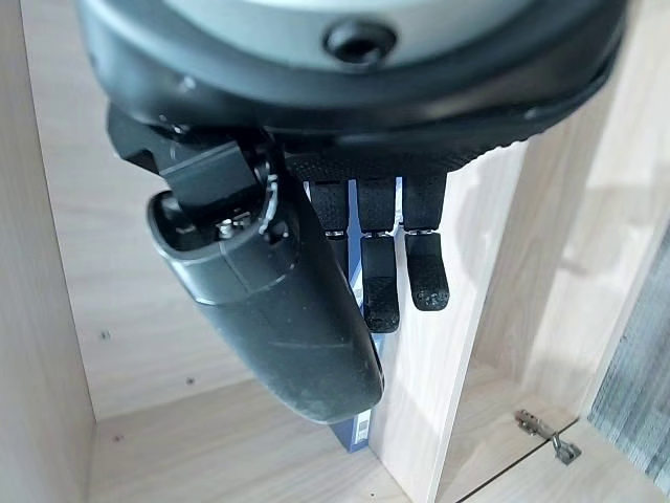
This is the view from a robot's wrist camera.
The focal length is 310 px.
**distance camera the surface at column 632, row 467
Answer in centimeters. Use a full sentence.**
Along the camera's viewing axis, the surface at column 632, row 467 is 47.7 centimeters out.

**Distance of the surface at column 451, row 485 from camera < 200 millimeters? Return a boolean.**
false

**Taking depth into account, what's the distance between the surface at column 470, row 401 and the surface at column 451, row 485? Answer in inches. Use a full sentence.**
The segment joining the surface at column 470, row 401 and the surface at column 451, row 485 has a length of 6.4 inches.

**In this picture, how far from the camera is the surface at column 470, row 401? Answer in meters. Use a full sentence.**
The surface at column 470, row 401 is at a depth of 0.543 meters.

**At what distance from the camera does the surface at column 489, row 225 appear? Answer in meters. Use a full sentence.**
The z-distance from the camera to the surface at column 489, row 225 is 0.267 meters.

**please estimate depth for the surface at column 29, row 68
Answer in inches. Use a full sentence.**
The z-distance from the camera to the surface at column 29, row 68 is 12.8 inches.

